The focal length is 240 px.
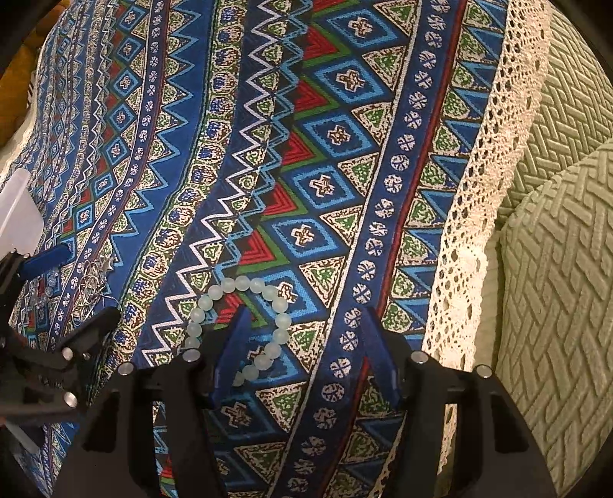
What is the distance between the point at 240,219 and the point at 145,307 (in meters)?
0.083

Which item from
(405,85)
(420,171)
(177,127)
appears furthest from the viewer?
(177,127)

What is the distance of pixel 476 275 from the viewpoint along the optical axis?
12.1 cm

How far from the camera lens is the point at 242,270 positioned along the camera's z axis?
129 millimetres

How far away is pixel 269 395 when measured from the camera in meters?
0.101

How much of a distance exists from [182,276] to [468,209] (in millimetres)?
185

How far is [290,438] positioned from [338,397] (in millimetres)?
33

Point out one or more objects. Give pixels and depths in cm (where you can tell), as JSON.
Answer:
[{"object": "patterned cloth", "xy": [325, 161], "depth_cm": 14.0}, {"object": "pale green bead bracelet", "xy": [233, 306]}]

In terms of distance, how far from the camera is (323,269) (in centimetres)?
13.0

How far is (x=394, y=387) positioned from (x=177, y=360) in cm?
7.7

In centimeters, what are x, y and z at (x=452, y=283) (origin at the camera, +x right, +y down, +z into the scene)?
(9.0, 1.8, 12.2)

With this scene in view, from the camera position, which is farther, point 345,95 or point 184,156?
point 184,156

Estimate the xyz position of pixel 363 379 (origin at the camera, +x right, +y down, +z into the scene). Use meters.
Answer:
(0.030, 0.063, 0.104)

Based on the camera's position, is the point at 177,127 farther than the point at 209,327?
Yes

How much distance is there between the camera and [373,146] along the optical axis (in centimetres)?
12.9

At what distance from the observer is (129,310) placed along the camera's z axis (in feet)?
0.384

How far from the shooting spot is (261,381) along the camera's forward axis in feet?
0.341

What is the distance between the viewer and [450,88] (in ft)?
0.303
